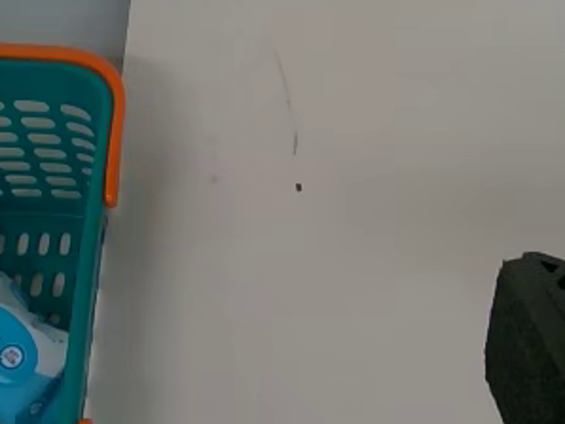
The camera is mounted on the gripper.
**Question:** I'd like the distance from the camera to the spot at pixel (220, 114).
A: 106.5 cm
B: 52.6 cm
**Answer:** B

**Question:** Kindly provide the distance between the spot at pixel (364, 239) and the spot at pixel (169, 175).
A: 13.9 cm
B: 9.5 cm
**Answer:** A

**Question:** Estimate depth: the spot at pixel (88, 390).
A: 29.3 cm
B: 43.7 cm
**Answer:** B

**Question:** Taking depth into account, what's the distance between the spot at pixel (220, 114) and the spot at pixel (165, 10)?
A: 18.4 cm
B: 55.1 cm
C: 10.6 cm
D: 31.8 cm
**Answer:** C

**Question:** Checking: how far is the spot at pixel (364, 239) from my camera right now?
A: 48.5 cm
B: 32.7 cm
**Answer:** A

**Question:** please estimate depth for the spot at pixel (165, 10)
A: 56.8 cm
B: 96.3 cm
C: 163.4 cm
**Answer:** A

